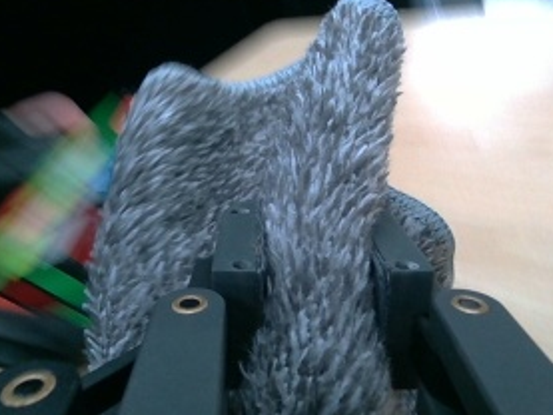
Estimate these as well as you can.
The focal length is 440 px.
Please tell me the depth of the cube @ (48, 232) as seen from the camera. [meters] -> The estimated depth of the cube @ (48, 232) from the camera is 0.179 m.
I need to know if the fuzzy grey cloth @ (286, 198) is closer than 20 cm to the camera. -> yes
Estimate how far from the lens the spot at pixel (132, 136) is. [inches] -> The estimated depth of the spot at pixel (132, 136) from the camera is 4.8 in.
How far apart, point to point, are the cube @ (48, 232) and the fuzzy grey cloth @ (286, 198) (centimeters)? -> A string stretched from the cube @ (48, 232) to the fuzzy grey cloth @ (286, 198) would measure 13.4 cm.
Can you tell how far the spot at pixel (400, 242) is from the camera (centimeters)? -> The depth of the spot at pixel (400, 242) is 8.3 cm.
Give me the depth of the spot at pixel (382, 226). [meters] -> The spot at pixel (382, 226) is at a depth of 0.090 m.
